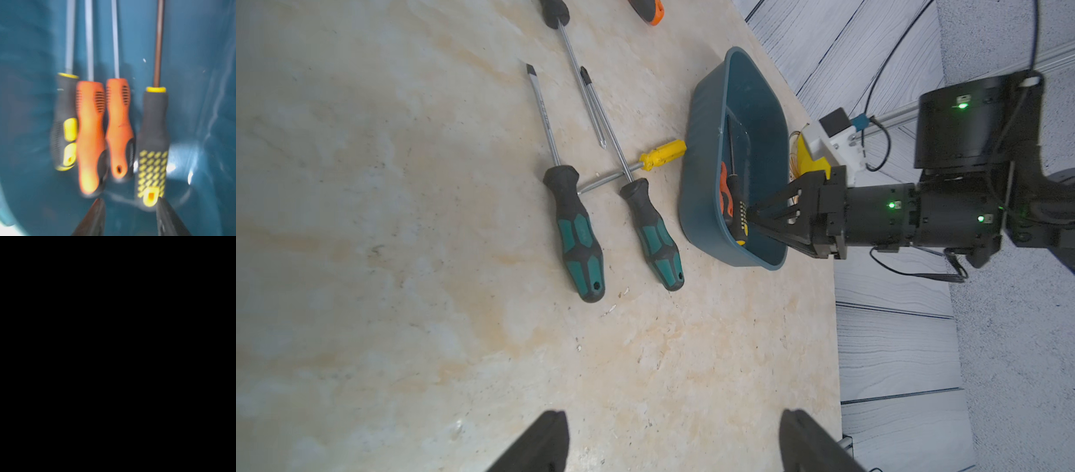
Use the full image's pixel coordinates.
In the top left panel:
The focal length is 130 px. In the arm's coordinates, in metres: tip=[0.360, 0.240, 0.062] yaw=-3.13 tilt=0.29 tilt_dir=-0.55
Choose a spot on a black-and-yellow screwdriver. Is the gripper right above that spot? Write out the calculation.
Black-and-yellow screwdriver: at (153, 143)
Where the gripper would land: (137, 182)
Offset right in the image ≈ 0.010 m
Offset up in the image ≈ 0.033 m
Image right, in the arm's axes = (cos(yaw), sin(yaw)) = (cos(-3.13), sin(-3.13)) = (-1.000, -0.012)
Image up, in the arm's axes = (-sin(yaw), cos(yaw)) = (0.012, -1.000)
Move = offset right × image right + offset up × image up = 0.010 × (-1.000, -0.012) + 0.033 × (0.012, -1.000) = (-0.010, -0.033) m
New position = tip + move = (0.360, 0.240) + (-0.010, -0.033) = (0.350, 0.207) m
Distance to move = √((-0.010)² + (-0.033)²) = 0.034 m
Lined up (within 0.02 m)? 0.034 ≥ 0.02, so no
